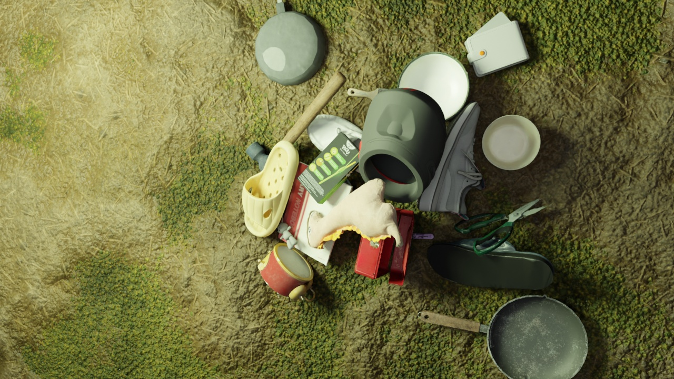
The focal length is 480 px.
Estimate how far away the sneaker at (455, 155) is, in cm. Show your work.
Edges: (476, 102), (427, 211)
Actual span across the line of sight ≈ 26.2 cm
Span in the image = √((476 - 427)² + (211 - 102)²) = 120 px
Depth = focal length · actual span / span in the image = 480 · 26.2 / 120 = 104.8 cm
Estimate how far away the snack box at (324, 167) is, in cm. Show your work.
Edges: (354, 145), (309, 192)
Actual span across the line of sight ≈ 14.8 cm
Span in the image = √((354 - 309)² + (192 - 145)²) = 65 px
Depth = focal length · actual span / span in the image = 480 · 14.8 / 65 = 109.3 cm
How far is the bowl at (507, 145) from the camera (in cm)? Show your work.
Edges: (481, 142), (540, 142)
Actual span across the line of sight ≈ 12.7 cm
Span in the image = 540 - 481 = 59 px
Depth = focal length · actual span / span in the image = 480 · 12.7 / 59 = 103.3 cm
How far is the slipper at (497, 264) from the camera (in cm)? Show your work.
Edges: (427, 259), (553, 268)
Actual span across the line of sight ≈ 27.6 cm
Span in the image = √((553 - 427)² + (268 - 259)²) = 126 px
Depth = focal length · actual span / span in the image = 480 · 27.6 / 126 = 105.1 cm
